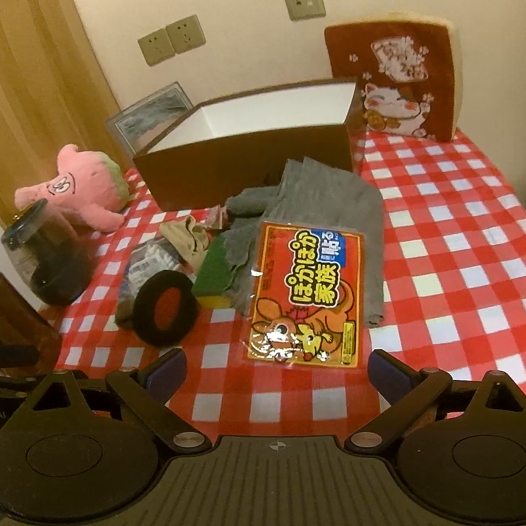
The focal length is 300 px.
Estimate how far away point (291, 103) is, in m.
0.514
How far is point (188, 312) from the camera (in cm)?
31.8
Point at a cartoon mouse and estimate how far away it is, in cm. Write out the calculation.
Location: (281, 335)
Opposite edges: (256, 336), (347, 317)
Size in the image = sqrt((347 - 256)**2 + (336 - 317)**2) = 93 px
Real size ~ 8.2 cm
Distance from the camera = focal length * real size / size in the image = 300 * 8.2 / 93 = 26.5 cm
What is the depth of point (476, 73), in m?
0.524
